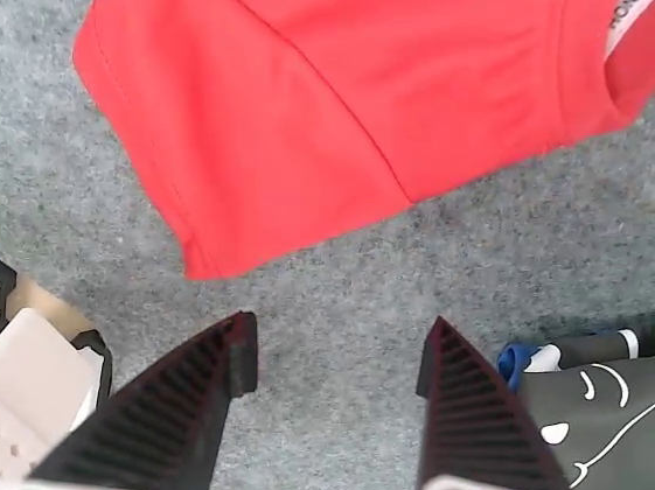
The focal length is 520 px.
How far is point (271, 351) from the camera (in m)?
0.244
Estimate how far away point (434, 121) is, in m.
0.200
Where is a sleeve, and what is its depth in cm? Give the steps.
Position in the image: (246, 137)
Opposite edges: (129, 156), (306, 60)
Apparent span = √((306 − 129)² + (156 − 60)²) = 201 px
Physical span ≈ 7.7 cm
Depth = focal length × physical span ÷ apparent span = 520 × 7.7 ÷ 201 = 19.9 cm
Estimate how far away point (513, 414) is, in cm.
9.3
